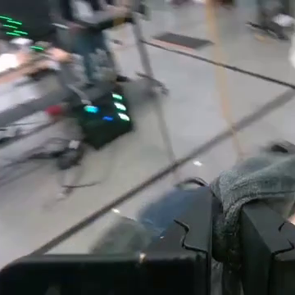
**Question:** How distant is the grey hat seen at (290, 180) from point (151, 97)? [m] A rough figure will do. Number only.
**Answer:** 3.3

**Question:** is the grey hat seen at (290, 180) behind point (189, 172) depth-wise
**Answer:** no

**Question:** Give me the depth of point (11, 12). [m] A rough figure will do. Number only.
**Answer:** 2.5

**Question:** What's the distance to point (83, 155) from the camera position? [m] A rough figure will do. Number only.
**Answer:** 2.6

**Question:** Please give distance of point (11, 12) from point (231, 206). [m] A rough figure will do. Number only.
**Answer:** 2.9

**Question:** i need the depth for point (164, 105)
[m] A rough figure will do. Number only.
**Answer:** 3.1

